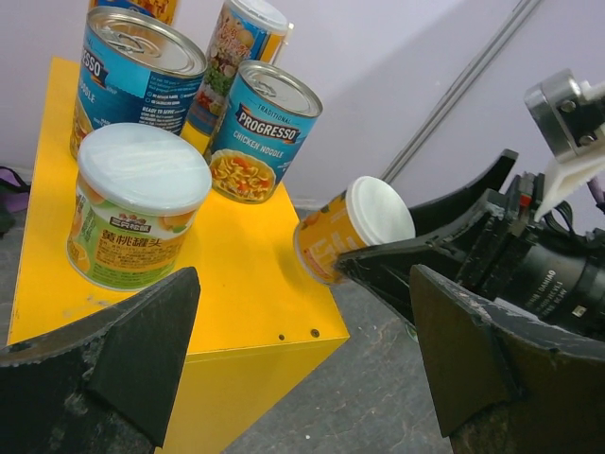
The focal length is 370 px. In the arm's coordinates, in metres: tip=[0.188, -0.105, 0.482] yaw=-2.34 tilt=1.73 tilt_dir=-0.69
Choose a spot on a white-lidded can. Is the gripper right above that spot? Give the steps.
White-lidded can: pixel (143, 203)
Where the gripper would land: (201, 403)
Error right in the image ≈ -0.072 m
Error up in the image ≈ 0.060 m
Image right, in the arm's axes = (cos(yaw), sin(yaw)) = (cos(-2.34), sin(-2.34)) = (-0.696, -0.718)
Image up, in the arm's axes = (-sin(yaw), cos(yaw)) = (0.718, -0.696)
Move = error right * image right + error up * image up = -0.072 * (-0.696, -0.718) + 0.060 * (0.718, -0.696) = (0.093, 0.010) m
Goal = tip + move = (0.188, -0.105) + (0.093, 0.010) = (0.281, -0.095) m
Distance to move = sqrt(0.093^2 + 0.010^2) = 0.094 m
Lined up (within 0.02 m)? 0.094 >= 0.02, so no
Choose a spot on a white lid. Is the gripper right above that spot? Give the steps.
White lid: pixel (383, 210)
Where the gripper would land: (201, 403)
Error right in the image ≈ 0.078 m
Error up in the image ≈ 0.113 m
Image right, in the arm's axes = (cos(yaw), sin(yaw)) = (cos(-2.34), sin(-2.34)) = (-0.696, -0.718)
Image up, in the arm's axes = (-sin(yaw), cos(yaw)) = (0.718, -0.696)
Move = error right * image right + error up * image up = 0.078 * (-0.696, -0.718) + 0.113 * (0.718, -0.696) = (0.027, -0.135) m
Goal = tip + move = (0.188, -0.105) + (0.027, -0.135) = (0.215, -0.240) m
Distance to move = sqrt(0.027^2 + (-0.135)^2) = 0.138 m
Lined up (within 0.02 m)? 0.138 >= 0.02, so no
